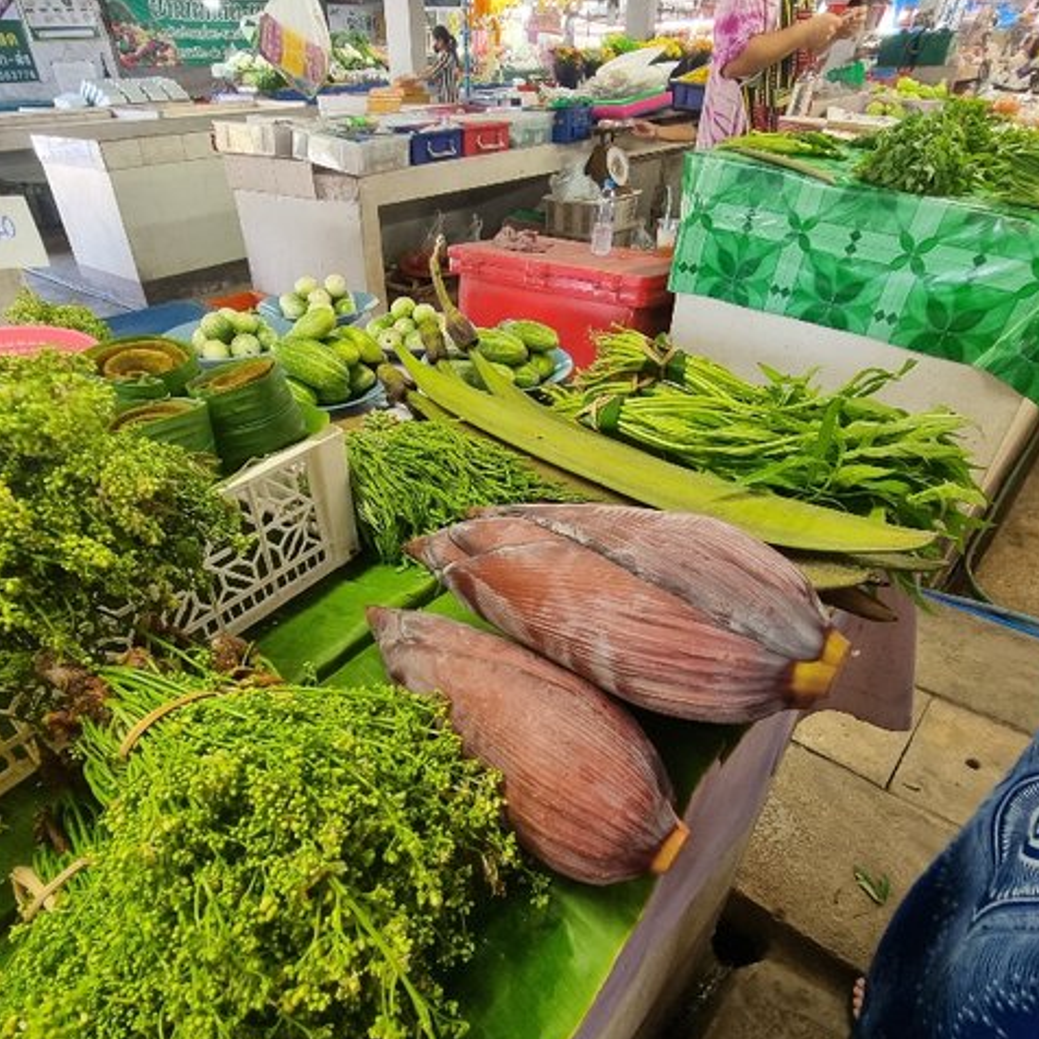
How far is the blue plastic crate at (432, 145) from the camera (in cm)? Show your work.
Opposite edges: (408, 148), (463, 142)
True span ≈ 34.5 cm
Span in the image = √((463 - 408)² + (148 - 142)²) = 55 px
Focal length ≈ 690 px
Depth = focal length × true span / span in the image = 690 × 34.5 / 55 = 432.8 cm
